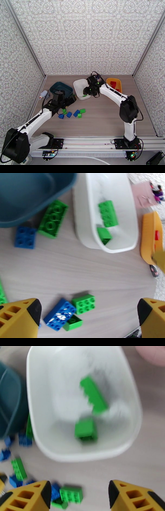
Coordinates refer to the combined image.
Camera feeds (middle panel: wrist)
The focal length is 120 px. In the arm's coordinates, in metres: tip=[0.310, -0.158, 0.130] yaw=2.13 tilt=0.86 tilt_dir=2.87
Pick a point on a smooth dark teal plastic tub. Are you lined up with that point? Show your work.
Smooth dark teal plastic tub: pixel (14, 197)
Going straight down, the gripper lands at: (40, 284)
Gap right in the image ≈ -0.062 m
Gap up in the image ≈ 0.145 m
Image right, in the arm's axes = (cos(yaw), sin(yaw)) = (cos(2.13), sin(2.13)) = (-0.531, 0.848)
Image up, in the arm's axes = (-sin(yaw), cos(yaw)) = (-0.848, -0.531)
Move = gap right * image right + gap up * image up = -0.062 * (-0.531, 0.848) + 0.145 * (-0.848, -0.531) = (-0.090, -0.130) m
Goal = tip + move = (0.310, -0.158) + (-0.090, -0.130) = (0.220, -0.288) m
Distance to move = sqrt((-0.090)^2 + (-0.130)^2) = 0.158 m
Lined up (within 0.02 m)? 0.158 >= 0.02, so no
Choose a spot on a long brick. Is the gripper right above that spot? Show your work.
Long brick: pixel (53, 218)
Going straight down, the gripper lands at: (40, 284)
Gap right in the image ≈ 0.013 m
Gap up in the image ≈ 0.111 m
Image right, in the arm's axes = (cos(yaw), sin(yaw)) = (cos(2.13), sin(2.13)) = (-0.531, 0.848)
Image up, in the arm's axes = (-sin(yaw), cos(yaw)) = (-0.848, -0.531)
Move = gap right * image right + gap up * image up = 0.013 * (-0.531, 0.848) + 0.111 * (-0.848, -0.531) = (-0.101, -0.048) m
Goal = tip + move = (0.310, -0.158) + (-0.101, -0.048) = (0.209, -0.206) m
Distance to move = sqrt((-0.101)^2 + (-0.048)^2) = 0.112 m
Lined up (within 0.02 m)? 0.112 >= 0.02, so no
